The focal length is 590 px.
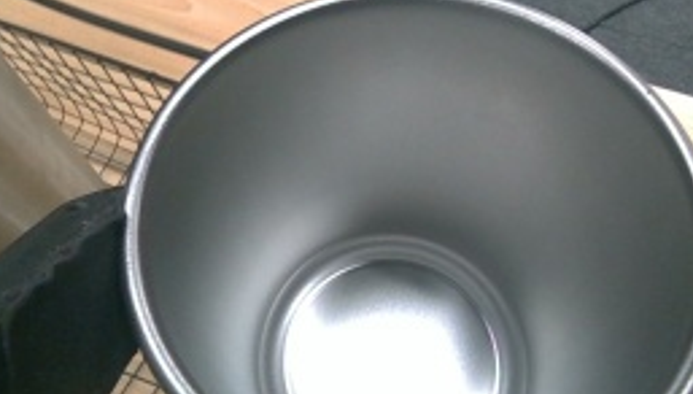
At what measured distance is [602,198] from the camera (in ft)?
0.314

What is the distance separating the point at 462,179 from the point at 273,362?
0.052m

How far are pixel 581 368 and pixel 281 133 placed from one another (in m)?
0.063

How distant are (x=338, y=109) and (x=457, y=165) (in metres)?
0.026

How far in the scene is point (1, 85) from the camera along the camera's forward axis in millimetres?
169

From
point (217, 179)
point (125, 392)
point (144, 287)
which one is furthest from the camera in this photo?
point (125, 392)

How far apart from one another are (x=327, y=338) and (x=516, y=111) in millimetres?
60

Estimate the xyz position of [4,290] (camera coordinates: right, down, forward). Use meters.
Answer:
(-0.036, 0.010, 0.062)

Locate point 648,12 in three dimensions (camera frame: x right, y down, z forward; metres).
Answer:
(0.629, -0.384, 1.190)

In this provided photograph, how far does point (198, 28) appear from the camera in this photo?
1.159 ft

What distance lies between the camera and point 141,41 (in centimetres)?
35.2

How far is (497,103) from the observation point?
102 millimetres

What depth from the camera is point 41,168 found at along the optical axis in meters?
0.187

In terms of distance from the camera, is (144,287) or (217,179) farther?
(217,179)

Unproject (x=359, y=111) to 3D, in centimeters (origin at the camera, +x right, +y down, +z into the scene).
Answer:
(0.3, -1.6, 10.8)

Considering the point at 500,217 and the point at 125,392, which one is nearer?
the point at 500,217

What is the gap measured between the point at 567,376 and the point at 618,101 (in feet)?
0.150

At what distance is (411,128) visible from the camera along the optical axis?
0.111m

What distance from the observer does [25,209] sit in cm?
18.1

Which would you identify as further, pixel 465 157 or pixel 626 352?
pixel 465 157

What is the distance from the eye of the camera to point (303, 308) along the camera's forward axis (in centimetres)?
12.8

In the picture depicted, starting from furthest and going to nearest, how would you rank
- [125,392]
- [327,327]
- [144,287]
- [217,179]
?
[125,392], [327,327], [217,179], [144,287]
